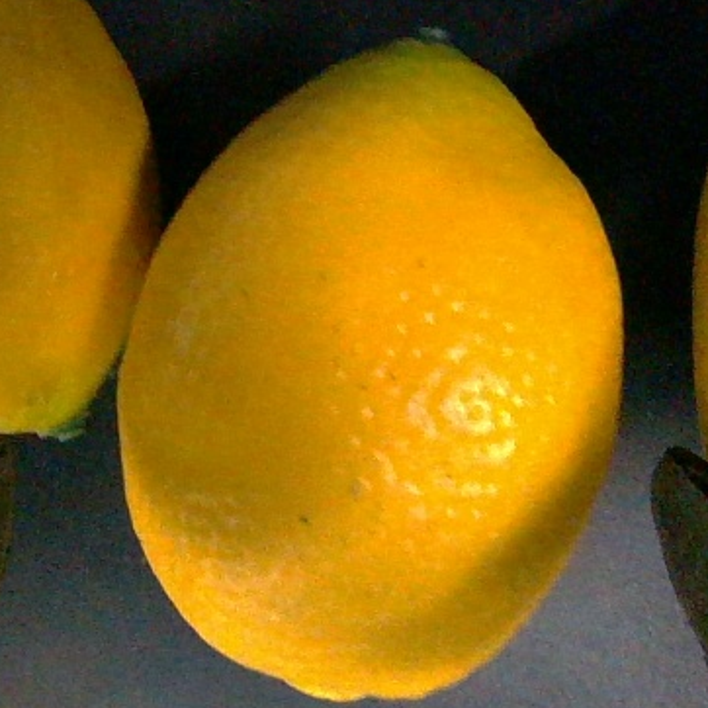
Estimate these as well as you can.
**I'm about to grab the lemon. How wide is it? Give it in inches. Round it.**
2 in

